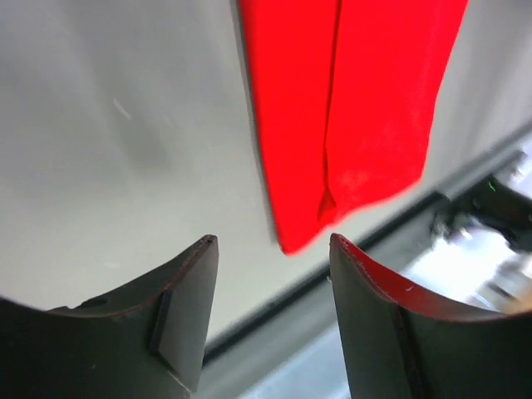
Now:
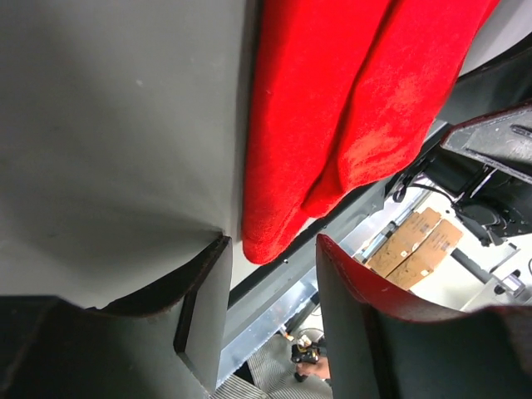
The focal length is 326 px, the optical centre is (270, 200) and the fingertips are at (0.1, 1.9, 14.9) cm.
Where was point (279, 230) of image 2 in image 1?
[298, 229]
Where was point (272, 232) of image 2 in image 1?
[292, 230]
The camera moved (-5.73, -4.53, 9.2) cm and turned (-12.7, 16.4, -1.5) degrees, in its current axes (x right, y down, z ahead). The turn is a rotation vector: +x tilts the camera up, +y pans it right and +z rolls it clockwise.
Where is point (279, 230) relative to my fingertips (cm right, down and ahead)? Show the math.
In image 1: (298, 229)
Lens distortion: small
With the camera's turn undone = (298, 229) rotated by (12.7, -16.4, 1.5) degrees = (203, 155)
Disparity in x = 203 − 279 = -76 px
Pixels from centre = 203 − 270 = -67 px
Depth = (focal length × move right − pixels from centre × move ahead) / disparity = (326 × (-5.73) − (-67) × 9.2) / (-76) = (-1867.98 − (-616.4)) / (-76) = -1251.58 / (-76) = 16.5 cm
Right of the camera = (x − centre x) × depth / focal length = (279 − 270) × 16.5 / 326 = 0.5 cm
Down from the camera = (y − centre y) × depth / focal length = (230 − 200) × 16.5 / 326 = 1.5 cm
From the fingertips = (right, down, depth) − fingertips = (0.5, 1.5, 16.5) − (0.1, 1.9, 14.9) = (0.4, -0.4, 1.6) cm
Would closing now pinch that exact spot? maybe
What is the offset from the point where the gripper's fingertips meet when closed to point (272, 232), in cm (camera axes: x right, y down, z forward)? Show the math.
In image 1: (292, 230)
Lens distortion: small
With the camera's turn undone = (292, 230) rotated by (12.7, -16.4, 1.5) degrees = (197, 156)
Disparity in y = 156 − 232 = -76 px
Pixels from centre = 156 − 200 = -44 px
Depth = (focal length × move down − pixels from centre × move ahead) / disparity = (326 × (-4.53) − (-44) × 9.2) / (-76) = (-1476.78 − (-404.8)) / (-76) = -1071.98 / (-76) = 14.1 cm
Right of the camera = (x − centre x) × depth / focal length = (272 − 270) × 14.1 / 326 = 0.1 cm
Down from the camera = (y − centre y) × depth / focal length = (232 − 200) × 14.1 / 326 = 1.4 cm
From the fingertips = (right, down, depth) − fingertips = (0.1, 1.4, 14.1) − (0.1, 1.9, 14.9) = (0.0, -0.5, -0.8) cm
Would closing now pinch that exact spot? yes
